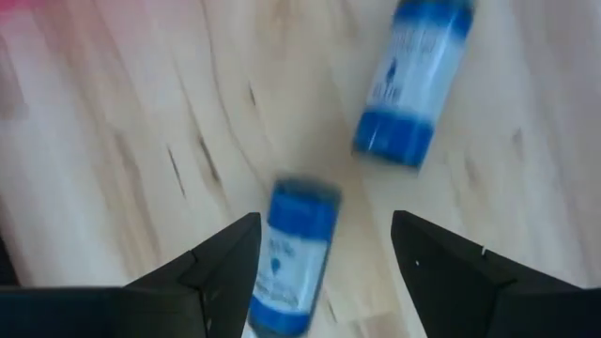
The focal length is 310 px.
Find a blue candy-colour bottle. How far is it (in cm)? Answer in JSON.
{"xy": [418, 66], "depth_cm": 12.9}
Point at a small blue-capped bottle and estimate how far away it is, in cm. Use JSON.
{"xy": [283, 244], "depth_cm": 14.2}
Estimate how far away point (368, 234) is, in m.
0.171
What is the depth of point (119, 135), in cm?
18.0
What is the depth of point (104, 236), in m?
0.186
